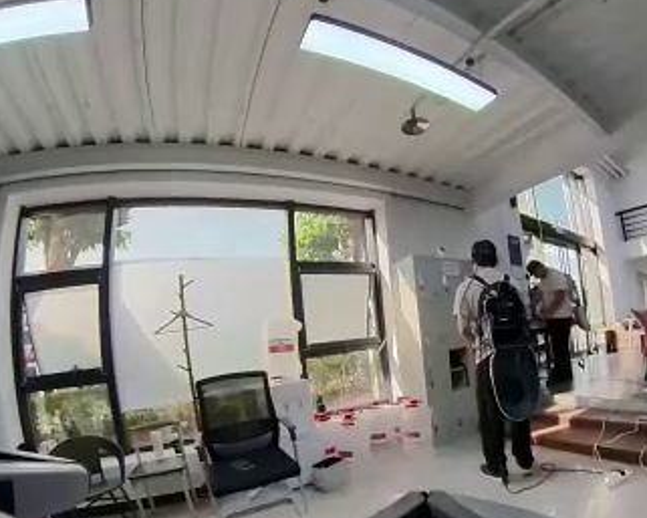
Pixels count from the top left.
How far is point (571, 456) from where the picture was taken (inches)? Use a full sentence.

In this image, the depth of point (571, 456) is roughly 52.7 in.

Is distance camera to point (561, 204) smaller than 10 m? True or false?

True.

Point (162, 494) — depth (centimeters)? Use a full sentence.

The estimated depth of point (162, 494) from the camera is 193.1 cm.

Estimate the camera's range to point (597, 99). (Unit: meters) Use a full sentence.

Measured from the camera, point (597, 99) is 1.819 m away.

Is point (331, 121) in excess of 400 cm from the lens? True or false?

False.

